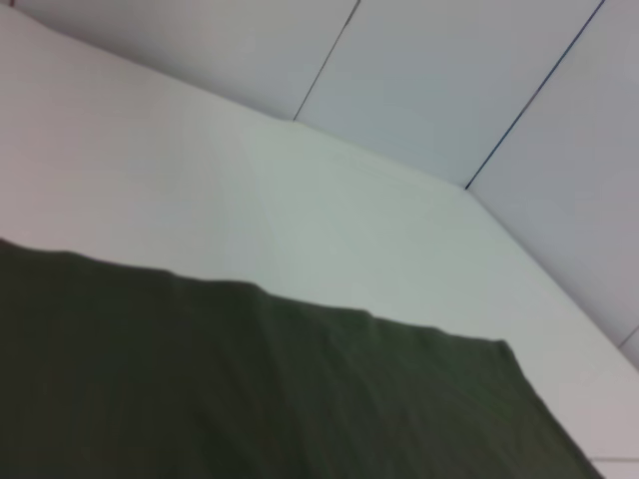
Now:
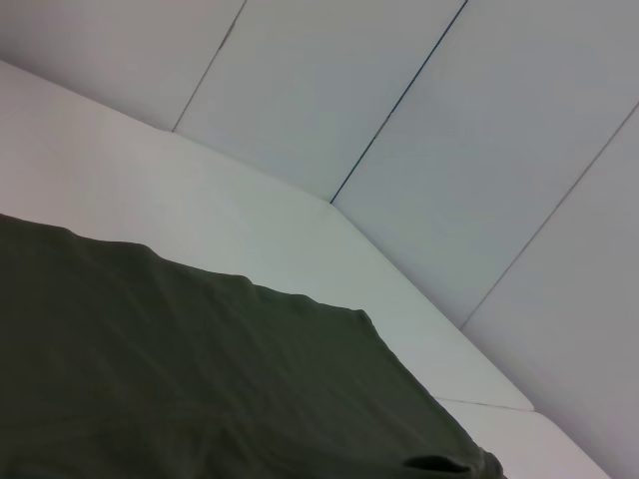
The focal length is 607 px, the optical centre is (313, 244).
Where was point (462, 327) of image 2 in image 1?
[622, 345]
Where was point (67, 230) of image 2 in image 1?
[169, 272]
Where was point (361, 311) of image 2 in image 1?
[503, 342]
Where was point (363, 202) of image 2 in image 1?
[504, 189]
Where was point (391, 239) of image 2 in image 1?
[537, 235]
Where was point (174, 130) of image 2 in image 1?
[295, 118]
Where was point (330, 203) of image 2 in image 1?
[465, 189]
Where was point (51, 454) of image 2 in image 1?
out of view
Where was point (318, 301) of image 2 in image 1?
[450, 333]
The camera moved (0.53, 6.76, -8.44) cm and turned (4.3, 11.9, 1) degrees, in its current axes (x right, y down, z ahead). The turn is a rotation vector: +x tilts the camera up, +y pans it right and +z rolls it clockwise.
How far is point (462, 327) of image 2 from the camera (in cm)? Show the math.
Match in image 1: (622, 345)
Lens distortion: small
Corrected for the turn = (622, 345) rotated by (-4.3, -11.9, -1) degrees = (482, 379)
Shift in y = 379 - 327 = 52 px
Pixels from centre = 379 - 244 = 135 px
Depth = (focal length × move down - pixels from centre × move ahead) / shift = (607 × 6.76 - 135 × (-8.44)) / 52 = (4103.32 - (-1139.4)) / 52 = 5242.72 / 52 = 100.8 cm
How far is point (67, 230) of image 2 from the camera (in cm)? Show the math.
Match in image 1: (169, 272)
Lens distortion: small
Corrected for the turn = (169, 272) rotated by (-4.3, -11.9, -1) degrees = (26, 326)
Shift in y = 326 - 230 = 96 px
Pixels from centre = 326 - 244 = 82 px
Depth = (focal length × move down - pixels from centre × move ahead) / shift = (607 × 6.76 - 82 × (-8.44)) / 96 = (4103.32 - (-692.08)) / 96 = 4795.4 / 96 = 50.0 cm
